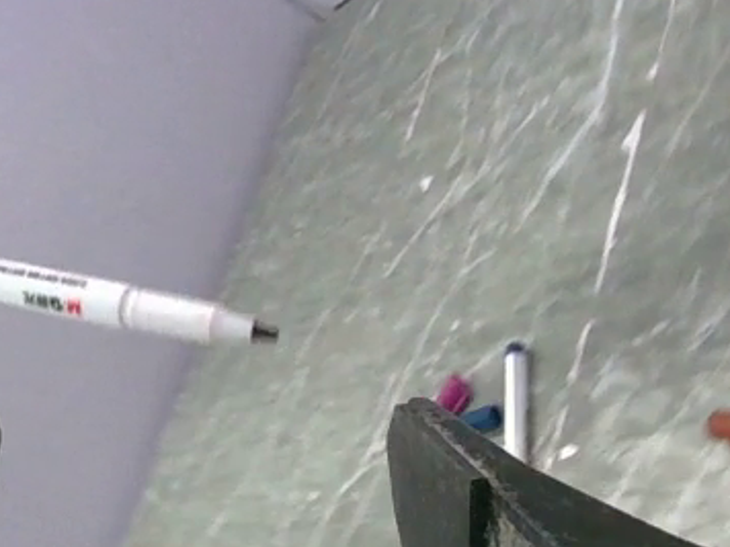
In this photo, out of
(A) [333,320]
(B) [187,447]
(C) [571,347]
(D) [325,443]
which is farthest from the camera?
(B) [187,447]

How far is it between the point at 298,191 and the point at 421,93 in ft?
0.553

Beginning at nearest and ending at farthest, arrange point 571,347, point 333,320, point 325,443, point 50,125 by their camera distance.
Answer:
point 571,347 → point 325,443 → point 333,320 → point 50,125

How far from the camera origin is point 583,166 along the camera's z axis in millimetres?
489

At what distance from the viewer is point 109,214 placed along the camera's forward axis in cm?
85.0

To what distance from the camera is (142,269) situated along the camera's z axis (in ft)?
2.824

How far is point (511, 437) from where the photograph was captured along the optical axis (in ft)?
1.392

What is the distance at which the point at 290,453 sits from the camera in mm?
610

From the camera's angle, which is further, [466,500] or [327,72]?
[327,72]

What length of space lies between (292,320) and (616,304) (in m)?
0.327

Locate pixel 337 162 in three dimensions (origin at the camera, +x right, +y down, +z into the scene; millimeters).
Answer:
(-27, -93, 764)

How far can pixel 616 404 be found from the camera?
1.299 ft

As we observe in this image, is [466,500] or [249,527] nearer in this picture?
[466,500]

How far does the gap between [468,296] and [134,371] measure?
0.434 metres

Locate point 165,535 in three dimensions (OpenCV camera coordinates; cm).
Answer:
(-16.9, 22.1, 72.5)

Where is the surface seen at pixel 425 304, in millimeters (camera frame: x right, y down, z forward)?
(34, 19, 552)

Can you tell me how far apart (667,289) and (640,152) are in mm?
84

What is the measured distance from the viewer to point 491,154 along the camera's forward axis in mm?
569

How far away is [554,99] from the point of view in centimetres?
54.0

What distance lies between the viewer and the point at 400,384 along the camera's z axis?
536mm

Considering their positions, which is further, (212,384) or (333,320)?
(212,384)

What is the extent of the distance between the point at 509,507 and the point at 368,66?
28.99 inches

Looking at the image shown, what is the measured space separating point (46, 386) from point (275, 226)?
0.858ft
